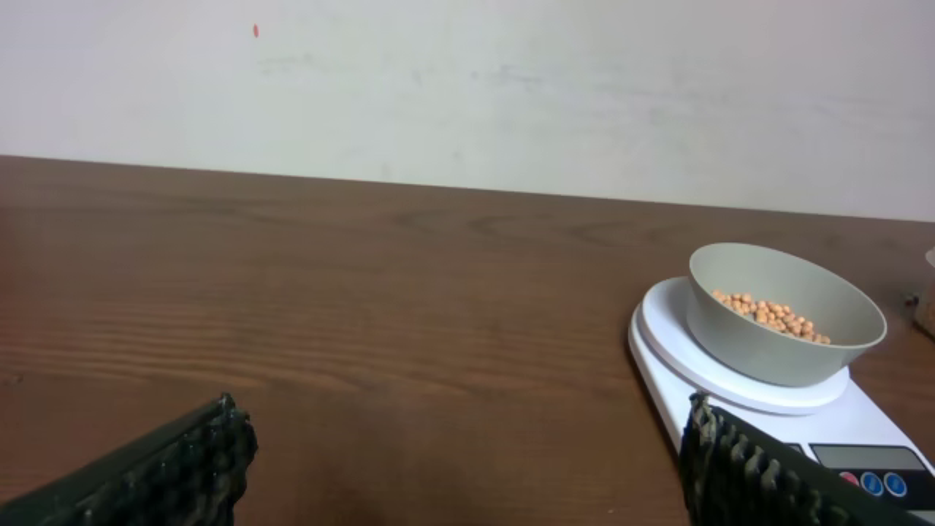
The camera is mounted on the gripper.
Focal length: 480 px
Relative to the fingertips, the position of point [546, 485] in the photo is lower.
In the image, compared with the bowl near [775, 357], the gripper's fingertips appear lower.
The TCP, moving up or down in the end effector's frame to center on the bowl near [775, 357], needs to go 102 millimeters down.
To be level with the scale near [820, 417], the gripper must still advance 157 millimeters.
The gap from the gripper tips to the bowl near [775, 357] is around 262 millimeters.
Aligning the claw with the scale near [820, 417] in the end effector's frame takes 225 millimeters to the right and 149 millimeters down.
